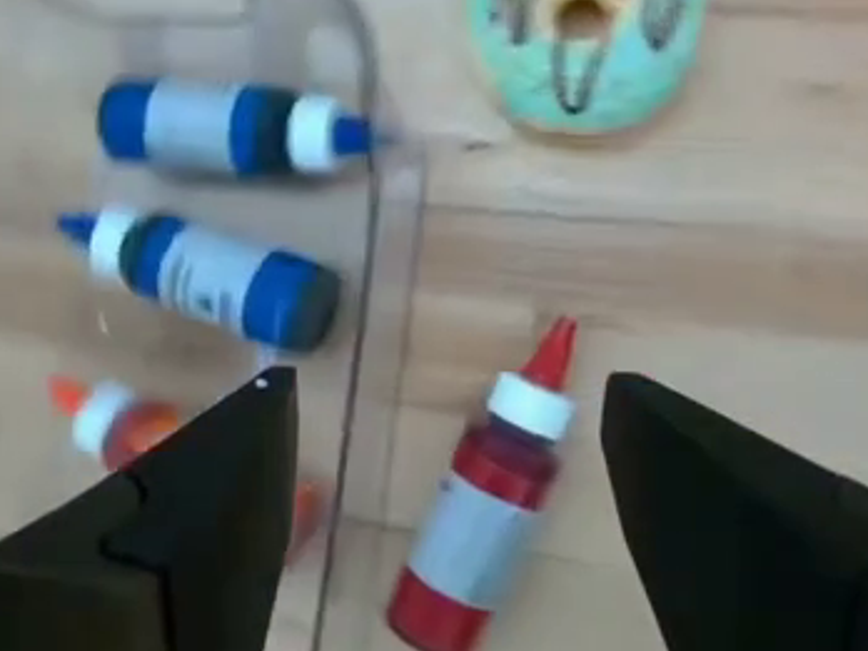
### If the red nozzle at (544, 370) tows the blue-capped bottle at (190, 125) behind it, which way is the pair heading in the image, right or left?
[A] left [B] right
B

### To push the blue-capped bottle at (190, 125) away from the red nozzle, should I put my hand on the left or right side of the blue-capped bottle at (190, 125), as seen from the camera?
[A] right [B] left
A

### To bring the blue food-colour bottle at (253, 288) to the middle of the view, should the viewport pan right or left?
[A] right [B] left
B

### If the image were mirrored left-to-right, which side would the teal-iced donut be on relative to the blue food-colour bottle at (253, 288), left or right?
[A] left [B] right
A

